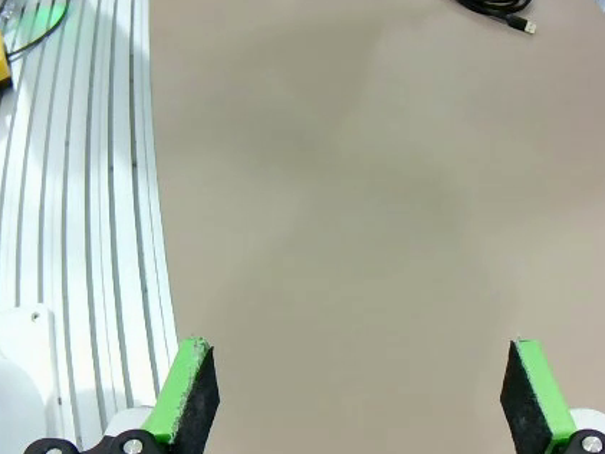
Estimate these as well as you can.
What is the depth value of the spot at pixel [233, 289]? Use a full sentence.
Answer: The spot at pixel [233, 289] lies at roughly 37.9cm from the camera.
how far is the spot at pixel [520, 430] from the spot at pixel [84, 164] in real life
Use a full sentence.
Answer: The distance from the spot at pixel [84, 164] to the spot at pixel [520, 430] is 61.0cm.
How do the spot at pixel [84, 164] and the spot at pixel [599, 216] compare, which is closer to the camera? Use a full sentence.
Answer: From the camera's viewpoint, the closer of the spot at pixel [84, 164] and the spot at pixel [599, 216] is the spot at pixel [599, 216].
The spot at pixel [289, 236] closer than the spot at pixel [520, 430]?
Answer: no
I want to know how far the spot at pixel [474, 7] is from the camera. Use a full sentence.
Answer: The distance from the camera to the spot at pixel [474, 7] is 55.9cm.
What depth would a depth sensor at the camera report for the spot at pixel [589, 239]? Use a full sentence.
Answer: From the viewpoint of this photo, the spot at pixel [589, 239] is 41.0cm away.
